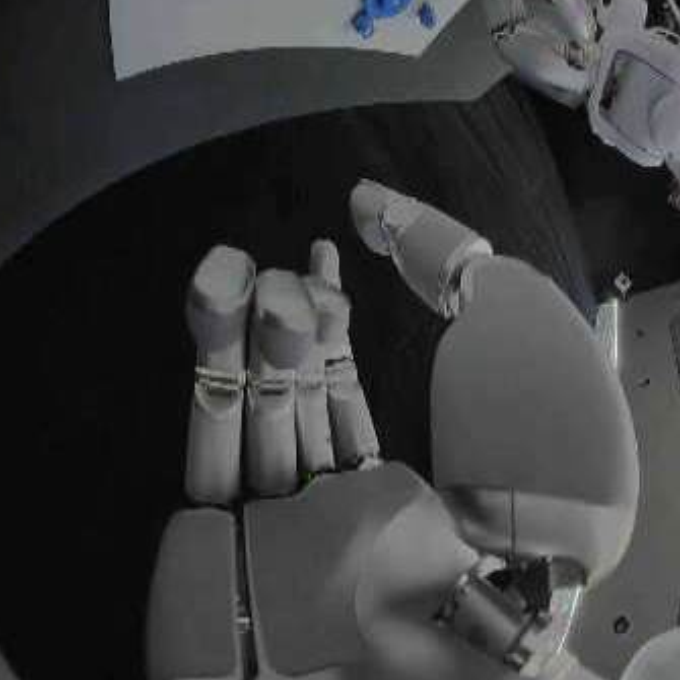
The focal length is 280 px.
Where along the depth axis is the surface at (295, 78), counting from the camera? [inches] It's about 9.8 inches away.
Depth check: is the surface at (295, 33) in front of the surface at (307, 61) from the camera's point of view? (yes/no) Yes
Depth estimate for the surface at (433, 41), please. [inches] Roughly 11.2 inches from the viewpoint.
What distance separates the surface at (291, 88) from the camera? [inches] Maybe 10.4 inches.
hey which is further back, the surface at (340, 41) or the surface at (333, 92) I think the surface at (333, 92).
